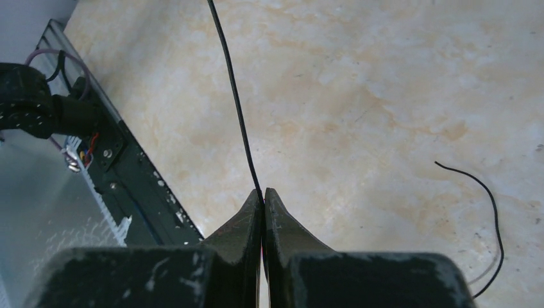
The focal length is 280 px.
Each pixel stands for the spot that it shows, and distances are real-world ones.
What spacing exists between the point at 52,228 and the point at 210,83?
0.426 m

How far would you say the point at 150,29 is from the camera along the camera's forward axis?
0.445 meters

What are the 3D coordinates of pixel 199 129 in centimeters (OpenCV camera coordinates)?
(-9.8, -3.5, 37.7)

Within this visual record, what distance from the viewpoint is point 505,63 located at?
0.229 m

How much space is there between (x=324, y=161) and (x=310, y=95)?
0.075m

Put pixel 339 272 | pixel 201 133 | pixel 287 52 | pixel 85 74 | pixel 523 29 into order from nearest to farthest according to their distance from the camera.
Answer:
pixel 339 272 < pixel 523 29 < pixel 287 52 < pixel 201 133 < pixel 85 74

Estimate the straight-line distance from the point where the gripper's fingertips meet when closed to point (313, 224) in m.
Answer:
0.160

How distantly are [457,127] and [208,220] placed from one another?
29.1 cm

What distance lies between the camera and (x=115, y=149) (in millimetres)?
443

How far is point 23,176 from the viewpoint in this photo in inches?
23.15

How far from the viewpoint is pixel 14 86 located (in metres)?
0.359

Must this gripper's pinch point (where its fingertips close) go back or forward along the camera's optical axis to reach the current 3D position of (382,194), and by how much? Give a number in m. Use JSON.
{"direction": "forward", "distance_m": 0.115}

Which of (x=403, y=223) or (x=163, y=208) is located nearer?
(x=403, y=223)

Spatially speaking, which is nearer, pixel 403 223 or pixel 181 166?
pixel 403 223

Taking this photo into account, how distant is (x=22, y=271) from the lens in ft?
1.797

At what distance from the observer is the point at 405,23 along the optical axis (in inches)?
10.57

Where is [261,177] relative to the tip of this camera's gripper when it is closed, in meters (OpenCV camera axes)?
(-0.009, 0.005, 0.177)

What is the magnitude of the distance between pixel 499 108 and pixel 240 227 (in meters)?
0.250

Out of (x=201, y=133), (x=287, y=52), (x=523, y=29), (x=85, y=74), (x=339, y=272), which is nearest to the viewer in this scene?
(x=339, y=272)

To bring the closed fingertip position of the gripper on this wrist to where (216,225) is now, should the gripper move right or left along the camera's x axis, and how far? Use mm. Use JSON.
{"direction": "left", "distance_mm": 66}

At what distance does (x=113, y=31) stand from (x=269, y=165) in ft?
1.328

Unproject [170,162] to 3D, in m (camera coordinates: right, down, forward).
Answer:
(-0.146, 0.010, 0.397)

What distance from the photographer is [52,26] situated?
0.597m

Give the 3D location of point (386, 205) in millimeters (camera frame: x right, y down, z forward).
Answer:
(108, 46, 261)

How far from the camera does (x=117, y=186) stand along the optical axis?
43.6cm

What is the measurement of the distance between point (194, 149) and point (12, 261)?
52.4 centimetres

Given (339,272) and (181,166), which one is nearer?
(339,272)
